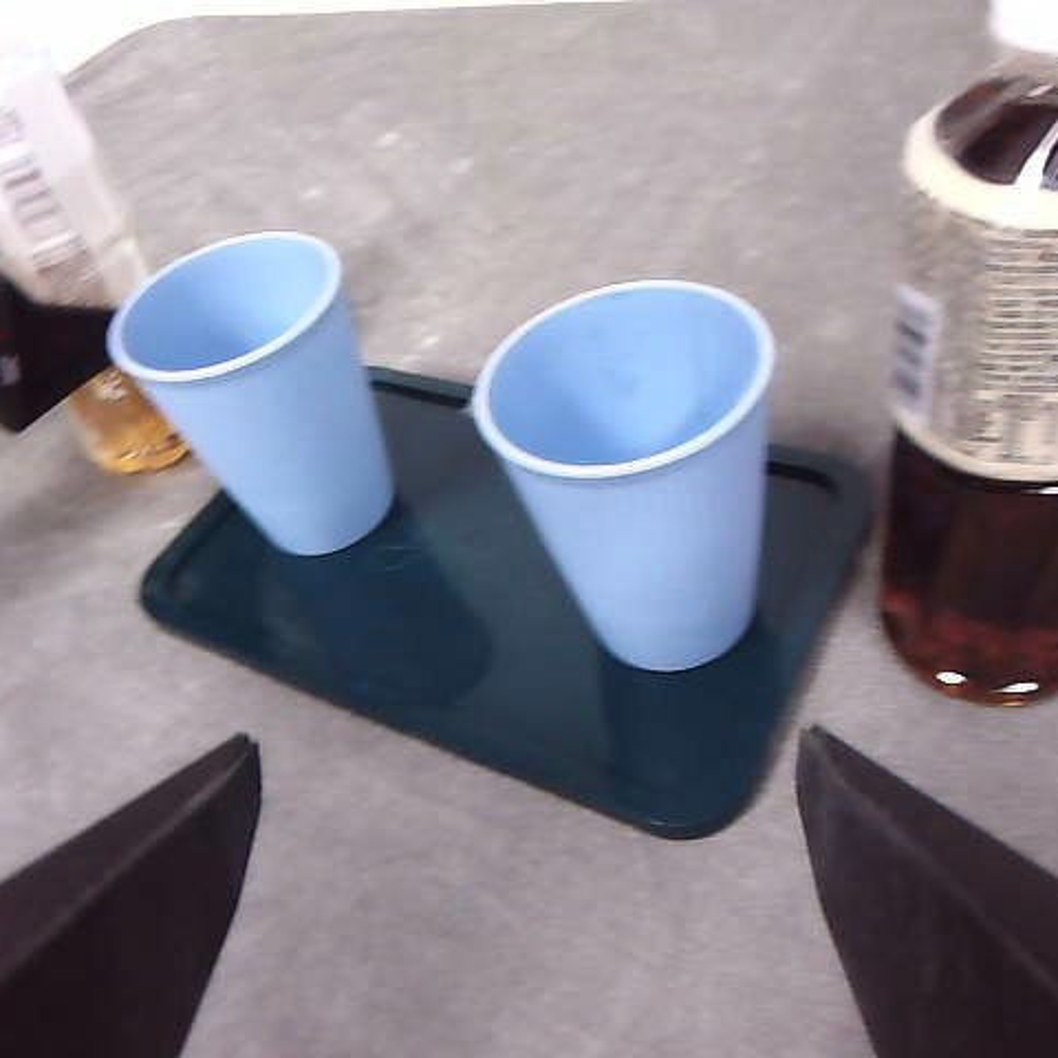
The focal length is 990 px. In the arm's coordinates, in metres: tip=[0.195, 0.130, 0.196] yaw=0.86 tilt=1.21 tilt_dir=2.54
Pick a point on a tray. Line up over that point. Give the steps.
Tray: pixel (468, 664)
Going straight down, the gripper lands: below the image
Gap right in the image ≈ -0.067 m
Gap up in the image ≈ 0.152 m
Image right, in the arm's axes = (cos(yaw), sin(yaw)) = (cos(0.86), sin(0.86)) = (0.652, 0.758)
Image up, in the arm's axes = (-sin(yaw), cos(yaw)) = (-0.758, 0.652)
Move = gap right · image right + gap up · image up = -0.067 · (0.652, 0.758) + 0.152 · (-0.758, 0.652) = (-0.159, 0.048) m
Goal = tip + move = (0.195, 0.130) + (-0.159, 0.048) = (0.036, 0.178) m
Length of the move = √((-0.159)² + 0.048²) = 0.166 m
Lined up before moving (within 0.02 m)? 0.166 ≥ 0.02, so no
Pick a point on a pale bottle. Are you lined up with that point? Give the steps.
Pale bottle: pixel (14, 144)
Going straight down, the gripper lands: below the image
Gap right in the image ≈ -0.184 m
Gap up in the image ≈ 0.277 m
Image right, in the arm's axes = (cos(yaw), sin(yaw)) = (cos(0.86), sin(0.86)) = (0.652, 0.758)
Image up, in the arm's axes = (-sin(yaw), cos(yaw)) = (-0.758, 0.652)
Move = gap right · image right + gap up · image up = -0.184 · (0.652, 0.758) + 0.277 · (-0.758, 0.652) = (-0.330, 0.041) m
Goal = tip + move = (0.195, 0.130) + (-0.330, 0.041) = (-0.135, 0.171) m
Length of the move = √((-0.330)² + 0.041²) = 0.333 m
Lined up (within 0.02 m)? 0.333 ≥ 0.02, so no
